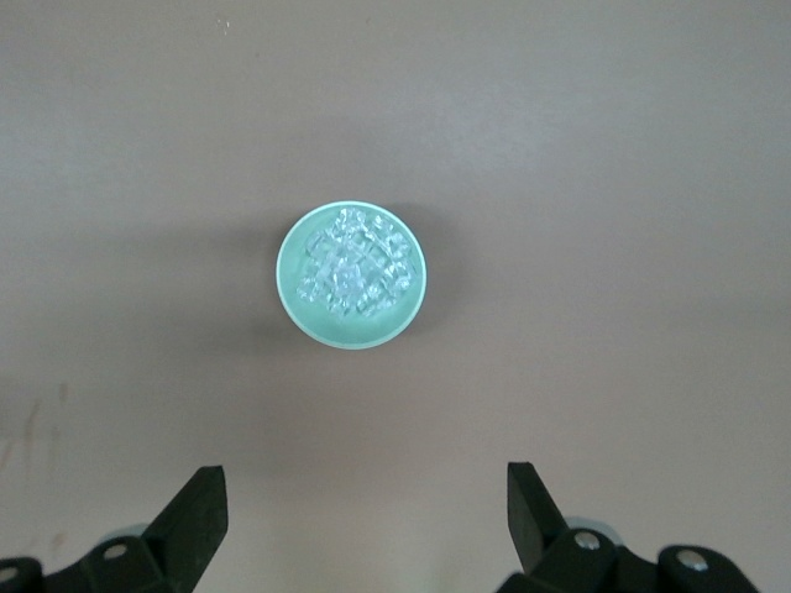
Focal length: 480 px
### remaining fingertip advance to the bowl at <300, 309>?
289 millimetres

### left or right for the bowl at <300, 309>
left

